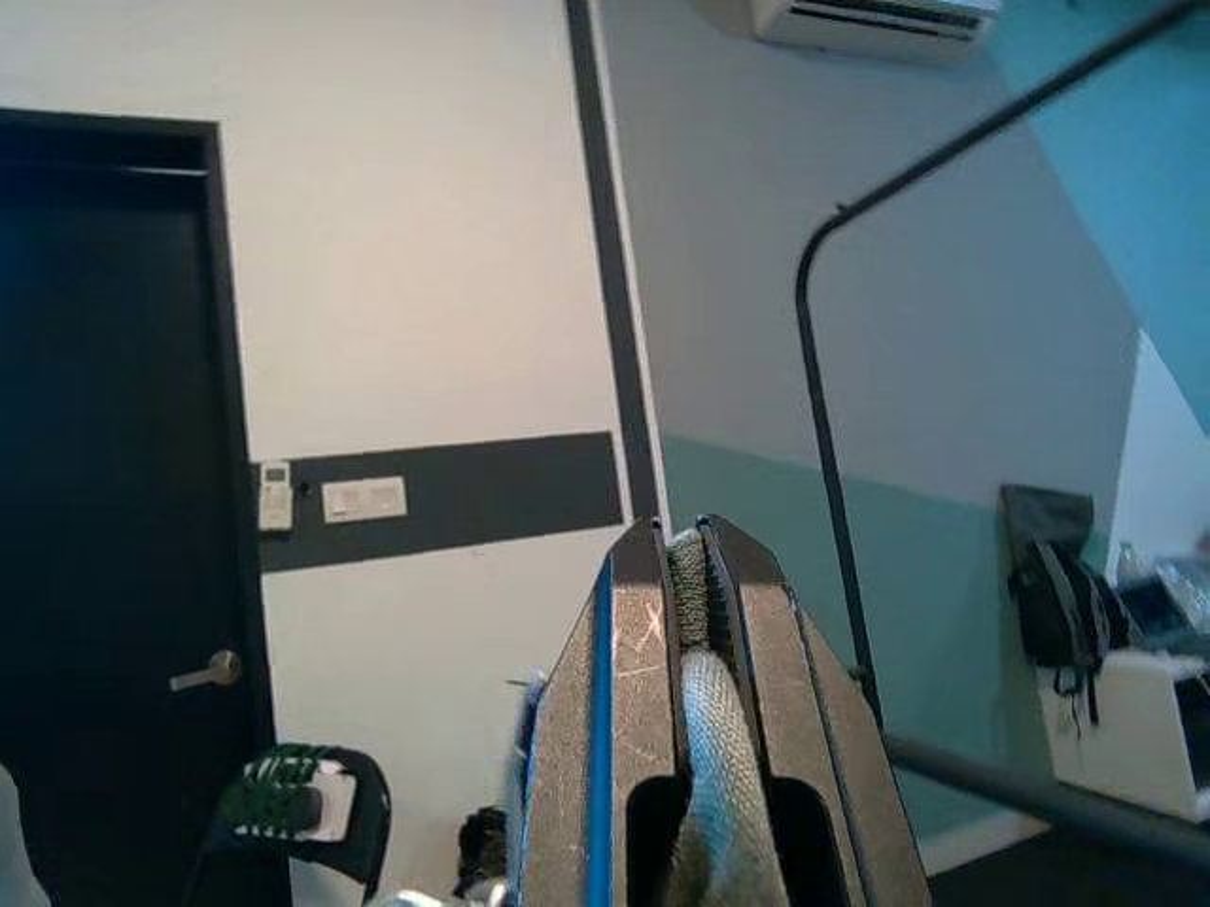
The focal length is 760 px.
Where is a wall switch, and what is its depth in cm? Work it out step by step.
Location: (363, 499)
Edge pixels: (324, 503), (405, 495)
Size in pixels = √((405 − 324)² + (503 − 495)²) = 81 px
Physical size ≈ 14.9 cm
Depth = focal length × physical size ÷ size in pixels = 760 × 14.9 ÷ 81 = 139.8 cm
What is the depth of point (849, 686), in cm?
7.7
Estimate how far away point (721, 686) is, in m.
0.076
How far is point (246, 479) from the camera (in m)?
1.394
